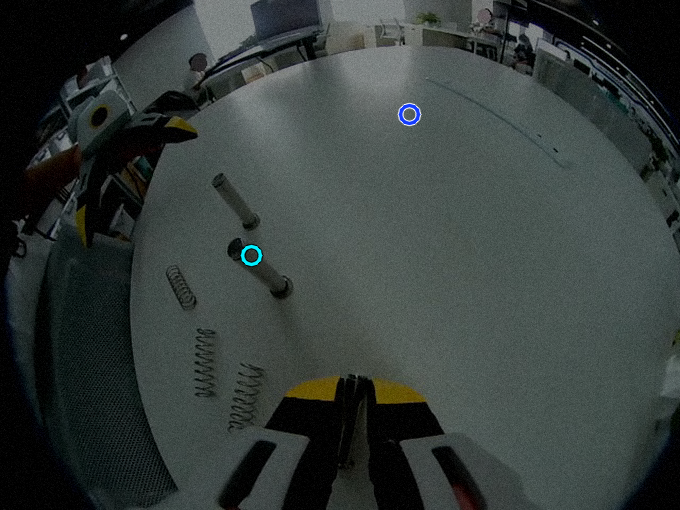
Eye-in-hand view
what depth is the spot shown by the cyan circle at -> 10.2 cm
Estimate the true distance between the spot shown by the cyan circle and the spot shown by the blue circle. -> 26.6 cm
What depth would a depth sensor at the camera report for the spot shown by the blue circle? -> 23.1 cm
